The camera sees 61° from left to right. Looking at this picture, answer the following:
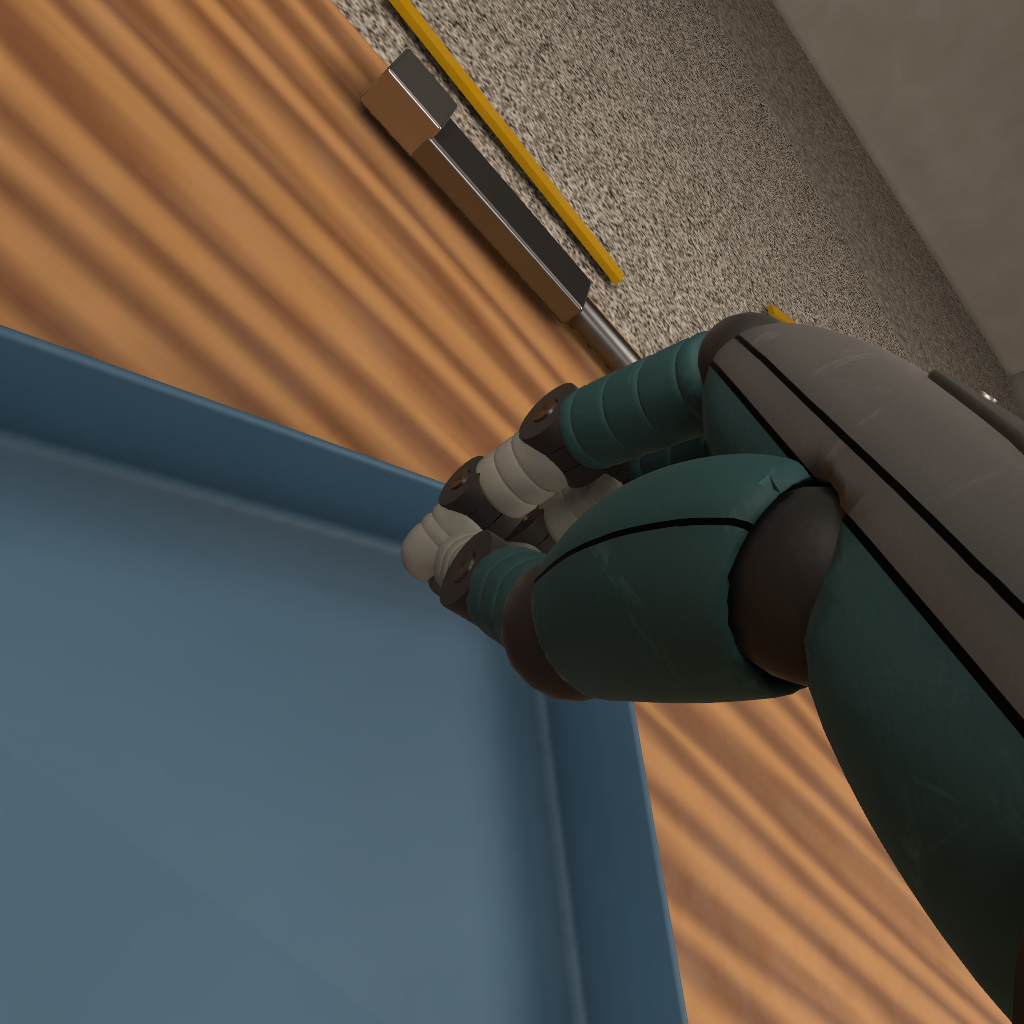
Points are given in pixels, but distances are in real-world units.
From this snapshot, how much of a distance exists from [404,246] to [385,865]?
0.988ft

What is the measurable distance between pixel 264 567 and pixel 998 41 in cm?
826.3

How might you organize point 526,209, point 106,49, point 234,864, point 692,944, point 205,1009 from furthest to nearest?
point 526,209, point 692,944, point 106,49, point 234,864, point 205,1009

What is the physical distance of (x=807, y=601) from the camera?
75 millimetres

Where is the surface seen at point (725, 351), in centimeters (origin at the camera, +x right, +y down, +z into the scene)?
(2.7, -2.0, 11.0)

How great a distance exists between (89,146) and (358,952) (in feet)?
0.996

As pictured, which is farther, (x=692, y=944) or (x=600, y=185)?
(x=600, y=185)

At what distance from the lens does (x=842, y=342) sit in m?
0.099

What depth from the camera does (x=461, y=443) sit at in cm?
42.3

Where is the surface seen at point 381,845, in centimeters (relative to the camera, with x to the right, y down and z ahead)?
(-4.5, 11.5, 30.0)

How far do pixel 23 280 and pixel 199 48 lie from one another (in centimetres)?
17.3

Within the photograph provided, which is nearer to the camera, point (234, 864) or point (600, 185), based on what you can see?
point (234, 864)

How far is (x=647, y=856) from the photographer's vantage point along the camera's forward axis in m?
0.332

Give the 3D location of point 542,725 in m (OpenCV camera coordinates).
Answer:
(0.013, 0.094, 0.382)

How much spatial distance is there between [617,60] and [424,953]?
12.431 ft

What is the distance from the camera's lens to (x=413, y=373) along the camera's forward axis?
41.6 cm

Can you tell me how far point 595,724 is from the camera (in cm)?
36.5

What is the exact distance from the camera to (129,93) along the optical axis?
1.154ft

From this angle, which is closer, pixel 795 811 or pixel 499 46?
pixel 795 811

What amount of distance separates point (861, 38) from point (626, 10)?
4.041 metres

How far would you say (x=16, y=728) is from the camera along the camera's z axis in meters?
0.231

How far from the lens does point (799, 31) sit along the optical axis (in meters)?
6.913

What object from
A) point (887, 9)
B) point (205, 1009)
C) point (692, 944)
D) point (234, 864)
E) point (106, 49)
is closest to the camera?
point (205, 1009)
